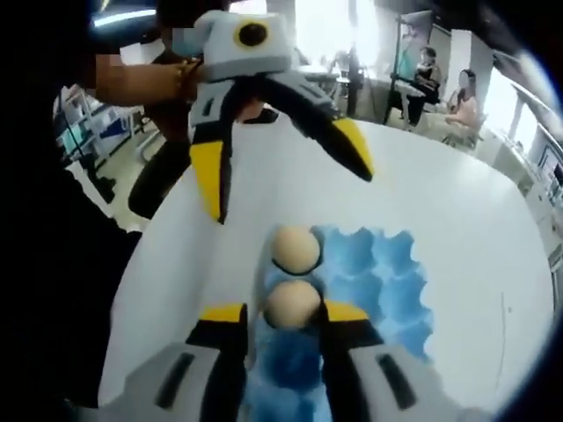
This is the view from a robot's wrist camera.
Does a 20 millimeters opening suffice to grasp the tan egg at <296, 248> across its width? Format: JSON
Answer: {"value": false}
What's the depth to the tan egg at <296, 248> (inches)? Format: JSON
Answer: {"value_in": 5.5}
